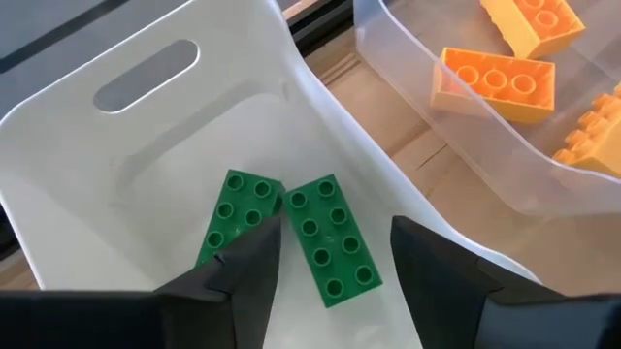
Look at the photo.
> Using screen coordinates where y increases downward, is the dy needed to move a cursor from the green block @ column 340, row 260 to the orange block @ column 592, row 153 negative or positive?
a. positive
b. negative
b
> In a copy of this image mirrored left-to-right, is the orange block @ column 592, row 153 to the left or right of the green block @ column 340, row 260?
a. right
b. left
b
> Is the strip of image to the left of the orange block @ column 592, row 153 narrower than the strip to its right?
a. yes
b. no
b
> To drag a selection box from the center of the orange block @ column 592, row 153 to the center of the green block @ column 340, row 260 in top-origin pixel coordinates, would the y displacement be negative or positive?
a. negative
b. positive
b
